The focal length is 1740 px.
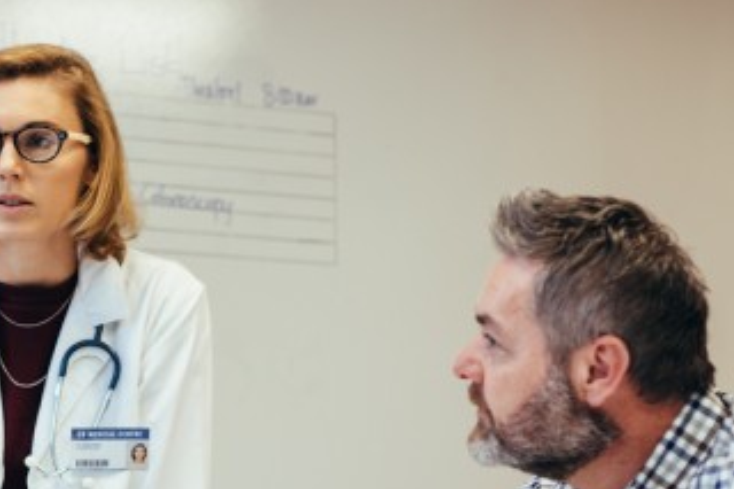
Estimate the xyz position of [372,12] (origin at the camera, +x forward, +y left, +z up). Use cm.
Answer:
(346, -1, 45)

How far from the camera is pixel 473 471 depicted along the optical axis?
11.1 ft

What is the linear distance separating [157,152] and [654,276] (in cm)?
167

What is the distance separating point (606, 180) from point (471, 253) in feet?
1.17

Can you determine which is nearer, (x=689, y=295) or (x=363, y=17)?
(x=689, y=295)

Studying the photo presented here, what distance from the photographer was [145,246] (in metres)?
3.16

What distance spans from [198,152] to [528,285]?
1.64 m

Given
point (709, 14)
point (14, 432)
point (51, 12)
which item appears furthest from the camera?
point (709, 14)

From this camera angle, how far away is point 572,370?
1.64 m

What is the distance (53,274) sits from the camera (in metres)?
2.14

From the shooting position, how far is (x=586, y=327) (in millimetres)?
1652

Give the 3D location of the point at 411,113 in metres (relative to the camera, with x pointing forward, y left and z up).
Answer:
(3.46, -0.09, 0.25)

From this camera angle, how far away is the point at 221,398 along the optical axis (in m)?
3.18

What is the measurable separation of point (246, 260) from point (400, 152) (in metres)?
0.40

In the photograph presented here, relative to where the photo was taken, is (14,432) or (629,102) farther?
(629,102)

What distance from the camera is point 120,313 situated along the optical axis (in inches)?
82.1

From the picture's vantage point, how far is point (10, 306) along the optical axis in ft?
6.93

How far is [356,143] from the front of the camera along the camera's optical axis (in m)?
3.40

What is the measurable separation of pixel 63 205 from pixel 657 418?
83cm

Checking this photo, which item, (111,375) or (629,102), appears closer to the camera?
(111,375)

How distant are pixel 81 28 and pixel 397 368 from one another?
34.5 inches

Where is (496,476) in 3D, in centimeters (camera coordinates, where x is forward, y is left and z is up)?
(342, -25, -45)

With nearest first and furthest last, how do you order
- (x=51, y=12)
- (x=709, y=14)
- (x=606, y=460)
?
(x=606, y=460), (x=51, y=12), (x=709, y=14)
